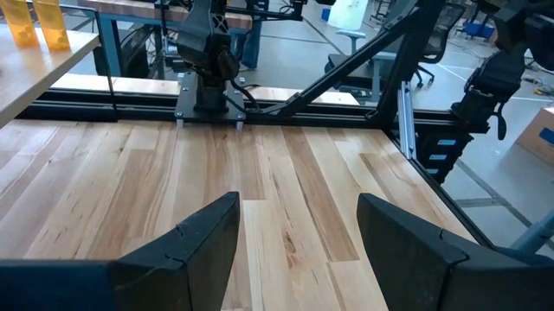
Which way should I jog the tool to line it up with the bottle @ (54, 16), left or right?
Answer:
left
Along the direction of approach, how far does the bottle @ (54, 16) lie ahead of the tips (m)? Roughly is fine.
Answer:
0.26
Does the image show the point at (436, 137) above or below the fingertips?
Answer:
above
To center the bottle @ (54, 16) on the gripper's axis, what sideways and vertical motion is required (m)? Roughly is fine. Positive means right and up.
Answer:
-0.27, 0.10
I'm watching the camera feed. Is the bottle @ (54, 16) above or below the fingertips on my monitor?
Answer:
above
